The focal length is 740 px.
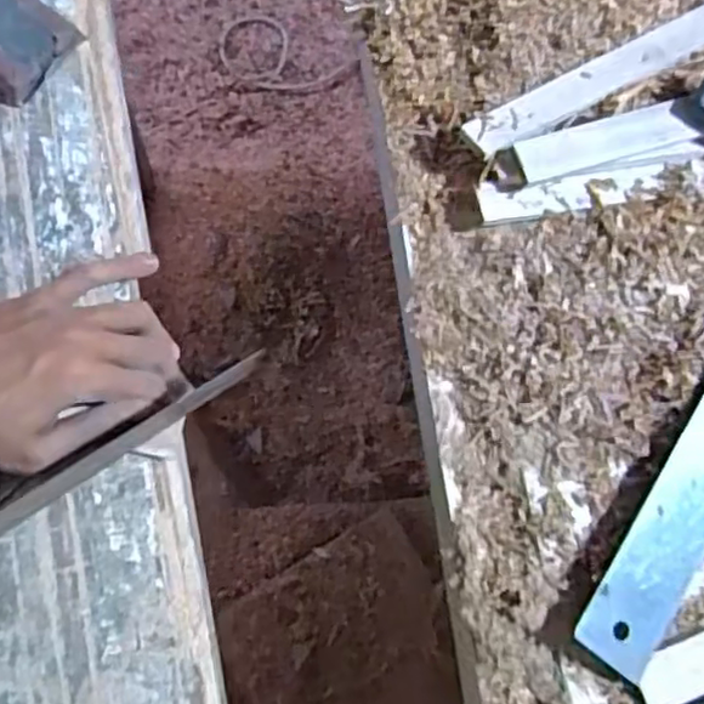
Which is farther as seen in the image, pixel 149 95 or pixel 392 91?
pixel 149 95

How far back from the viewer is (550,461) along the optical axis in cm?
39.7

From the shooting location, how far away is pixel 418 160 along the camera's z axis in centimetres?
43.4

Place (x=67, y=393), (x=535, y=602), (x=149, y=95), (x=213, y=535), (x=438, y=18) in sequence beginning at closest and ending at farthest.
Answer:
(x=67, y=393) < (x=535, y=602) < (x=438, y=18) < (x=213, y=535) < (x=149, y=95)

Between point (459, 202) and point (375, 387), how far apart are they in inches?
15.71

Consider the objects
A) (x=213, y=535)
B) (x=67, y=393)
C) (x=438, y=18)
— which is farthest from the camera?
(x=213, y=535)

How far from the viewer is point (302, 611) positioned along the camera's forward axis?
0.71 metres

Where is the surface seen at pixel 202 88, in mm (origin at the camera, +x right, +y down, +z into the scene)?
(-216, -381, 1023)

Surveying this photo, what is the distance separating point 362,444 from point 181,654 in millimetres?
458

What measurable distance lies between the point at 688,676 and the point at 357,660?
0.39 metres

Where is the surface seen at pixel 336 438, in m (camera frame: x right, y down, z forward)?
(-0.019, 0.092, 0.815)

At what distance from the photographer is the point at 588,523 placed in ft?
1.30

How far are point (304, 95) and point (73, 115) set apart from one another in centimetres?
65.9

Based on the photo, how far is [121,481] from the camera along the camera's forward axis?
0.37 metres

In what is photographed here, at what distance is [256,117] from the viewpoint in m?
0.98

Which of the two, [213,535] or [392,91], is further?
[213,535]

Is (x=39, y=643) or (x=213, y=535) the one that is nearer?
(x=39, y=643)

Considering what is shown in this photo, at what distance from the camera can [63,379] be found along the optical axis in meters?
0.33

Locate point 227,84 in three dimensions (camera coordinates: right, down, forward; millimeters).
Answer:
(-178, -384, 1019)

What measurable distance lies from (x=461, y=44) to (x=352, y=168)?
19.82 inches

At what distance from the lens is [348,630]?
71.4cm

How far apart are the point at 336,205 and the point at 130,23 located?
1.588 feet

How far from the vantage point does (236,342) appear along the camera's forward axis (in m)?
0.82
